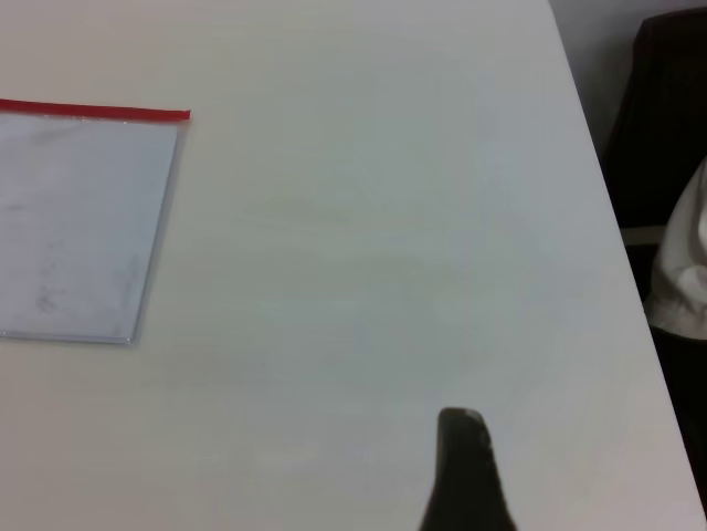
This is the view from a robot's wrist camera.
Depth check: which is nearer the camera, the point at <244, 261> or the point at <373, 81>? The point at <244, 261>
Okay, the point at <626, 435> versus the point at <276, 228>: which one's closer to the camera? The point at <626, 435>
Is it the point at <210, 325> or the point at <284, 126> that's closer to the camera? The point at <210, 325>
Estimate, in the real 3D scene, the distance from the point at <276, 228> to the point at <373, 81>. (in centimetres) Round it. 20 centimeters
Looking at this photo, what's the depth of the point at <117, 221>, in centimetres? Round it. 55 centimeters
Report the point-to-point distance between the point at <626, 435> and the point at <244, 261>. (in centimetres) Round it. 31 centimeters
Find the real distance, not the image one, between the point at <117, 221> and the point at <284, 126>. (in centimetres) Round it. 17 centimeters
